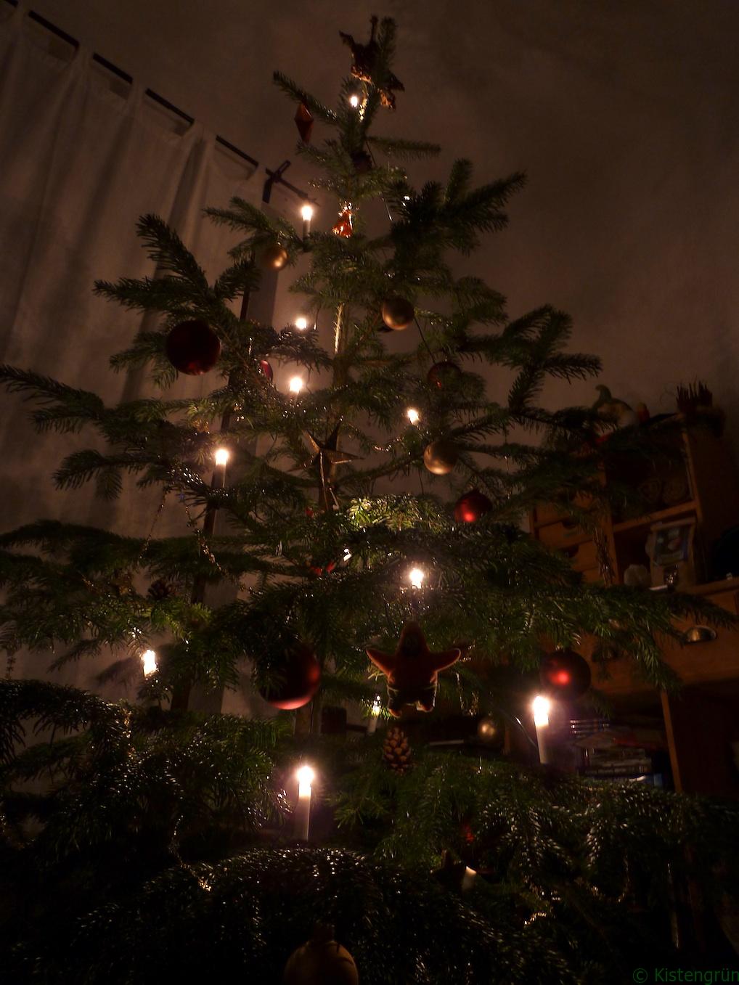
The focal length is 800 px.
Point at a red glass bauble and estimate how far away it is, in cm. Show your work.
Pixel: (295, 680)
Edge pixels: (278, 708), (311, 650)
Apparent size = sqrt((311 - 278)^2 + (708 - 650)^2) = 67 px
Real size: about 7.1 cm
Depth = focal length * real size / apparent size = 800 * 7.1 / 67 = 84.8 cm
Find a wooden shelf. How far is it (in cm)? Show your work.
Pixel: (655, 516)
Edge pixels: (613, 530), (695, 504)
Apparent size = sqrt((695 - 613)^2 + (530 - 504)^2) = 86 px
Real size: about 22.2 cm
Depth = focal length * real size / apparent size = 800 * 22.2 / 86 = 206.5 cm
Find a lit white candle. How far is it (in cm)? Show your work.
Pixel: (303, 802)
Edge pixels: (300, 840), (305, 766)
Apparent size = sqrt((305 - 300)^2 + (840 - 766)^2) = 74 px
Real size: about 8.6 cm
Depth = focal length * real size / apparent size = 800 * 8.6 / 74 = 93.0 cm
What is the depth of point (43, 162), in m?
2.277
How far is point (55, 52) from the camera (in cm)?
242.5
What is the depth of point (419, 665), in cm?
92.9
